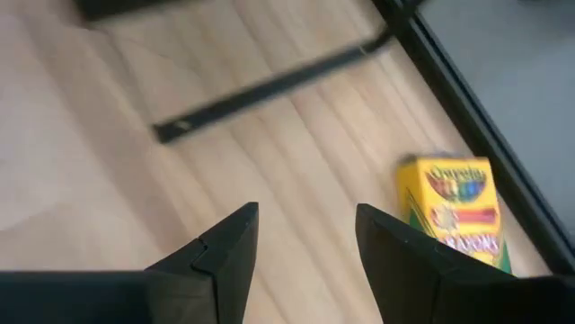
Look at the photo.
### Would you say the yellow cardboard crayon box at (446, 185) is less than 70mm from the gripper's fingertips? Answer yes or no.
No

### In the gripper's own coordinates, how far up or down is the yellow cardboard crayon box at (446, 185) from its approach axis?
38mm down

